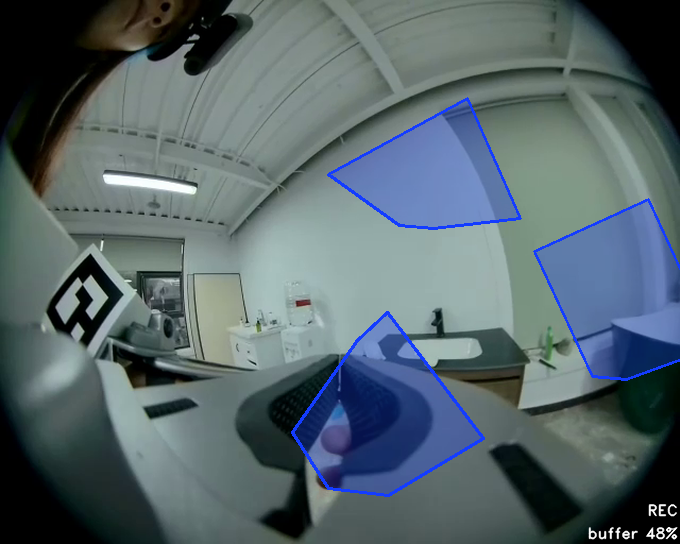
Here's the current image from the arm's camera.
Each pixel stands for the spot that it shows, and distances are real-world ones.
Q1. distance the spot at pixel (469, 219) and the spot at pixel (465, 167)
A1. ~0.38 m.

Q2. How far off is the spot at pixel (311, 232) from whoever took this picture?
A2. ~1.60 m.

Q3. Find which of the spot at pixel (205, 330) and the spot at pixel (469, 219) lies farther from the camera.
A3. The spot at pixel (205, 330).

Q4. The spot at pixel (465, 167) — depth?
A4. ~0.80 m.

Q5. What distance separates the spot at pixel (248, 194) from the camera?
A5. ~2.15 m.

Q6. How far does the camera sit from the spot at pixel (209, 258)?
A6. ~2.52 m.

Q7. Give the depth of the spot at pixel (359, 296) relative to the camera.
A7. ~1.27 m.

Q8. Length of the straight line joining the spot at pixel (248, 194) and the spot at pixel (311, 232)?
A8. ~1.52 m.

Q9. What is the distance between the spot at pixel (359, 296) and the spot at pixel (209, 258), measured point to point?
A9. ~2.97 m.

